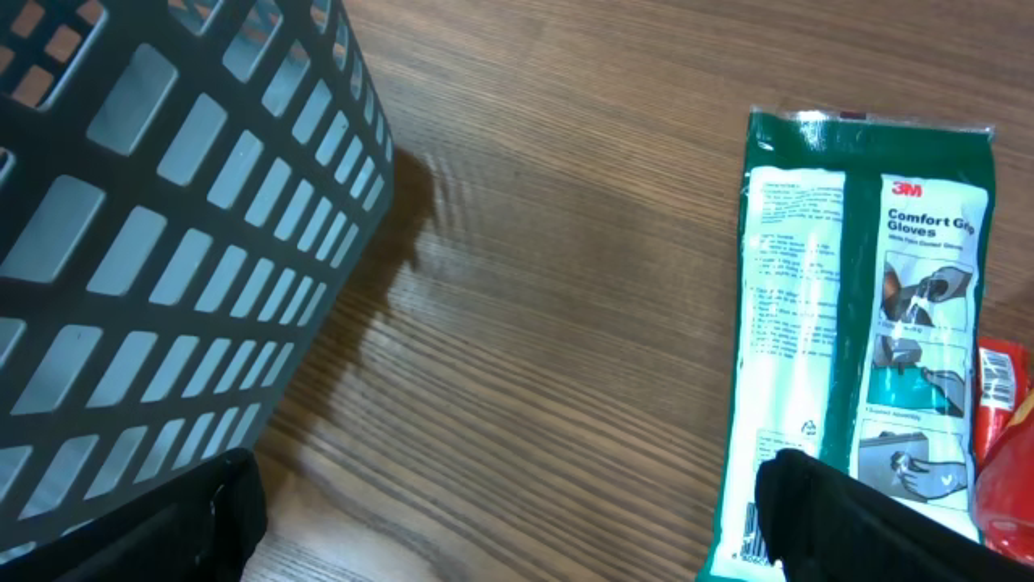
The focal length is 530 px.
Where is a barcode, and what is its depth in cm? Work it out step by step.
Pixel: (996, 366)
Edges: (997, 352), (998, 407)
Size in the image = √((998 − 997)² + (407 − 352)²) = 55 px
Physical size ≈ 3.0 cm
Depth = focal length × physical size ÷ size in the image = 530 × 3.0 ÷ 55 = 28.9 cm
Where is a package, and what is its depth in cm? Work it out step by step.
Pixel: (866, 194)
Edges: (735, 344), (973, 361)
Size in the image = √((973 − 735)² + (361 − 344)²) = 239 px
Physical size ≈ 12.7 cm
Depth = focal length × physical size ÷ size in the image = 530 × 12.7 ÷ 239 = 28.2 cm
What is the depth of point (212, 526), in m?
0.080
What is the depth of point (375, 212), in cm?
31.3
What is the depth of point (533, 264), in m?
0.330
